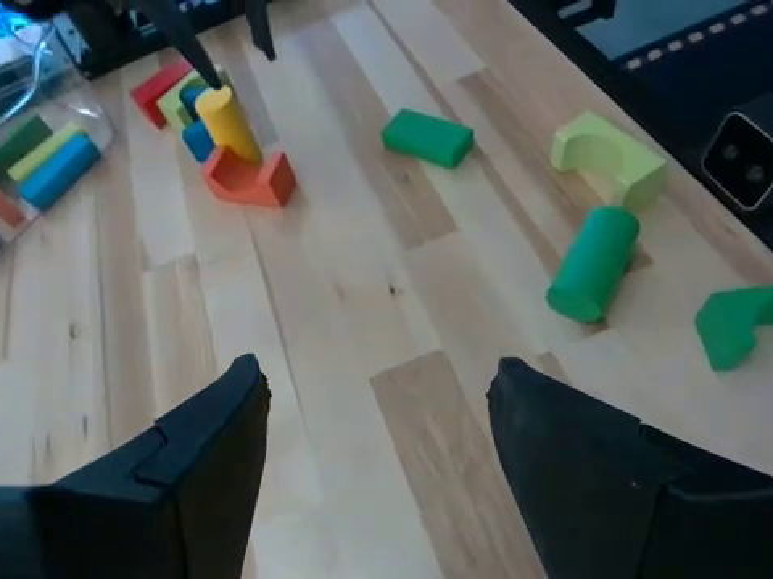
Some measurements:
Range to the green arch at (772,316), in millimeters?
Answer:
248 mm
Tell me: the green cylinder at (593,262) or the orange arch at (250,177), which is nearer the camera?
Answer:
the green cylinder
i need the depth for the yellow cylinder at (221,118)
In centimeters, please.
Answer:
38.1 cm
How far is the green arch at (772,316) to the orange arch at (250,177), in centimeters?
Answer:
32.7 cm
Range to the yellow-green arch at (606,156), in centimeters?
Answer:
31.8 cm
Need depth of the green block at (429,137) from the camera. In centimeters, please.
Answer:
36.8 cm
